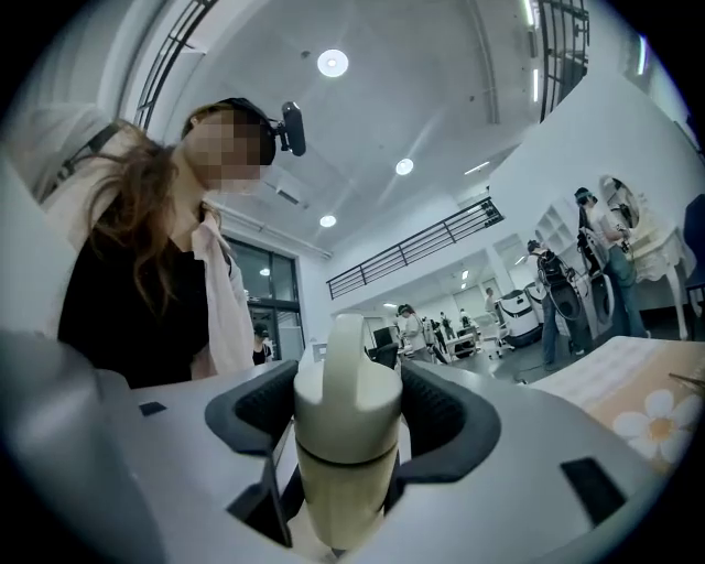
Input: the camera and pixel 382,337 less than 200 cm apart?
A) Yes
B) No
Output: B
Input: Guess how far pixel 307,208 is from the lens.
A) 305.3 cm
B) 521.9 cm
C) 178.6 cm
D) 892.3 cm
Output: B
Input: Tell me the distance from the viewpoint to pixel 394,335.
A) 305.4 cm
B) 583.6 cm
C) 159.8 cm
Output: A
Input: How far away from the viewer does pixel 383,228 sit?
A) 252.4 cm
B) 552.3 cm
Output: B
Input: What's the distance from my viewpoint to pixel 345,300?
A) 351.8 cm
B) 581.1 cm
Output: B
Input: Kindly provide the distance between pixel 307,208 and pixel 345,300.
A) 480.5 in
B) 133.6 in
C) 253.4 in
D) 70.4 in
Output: B
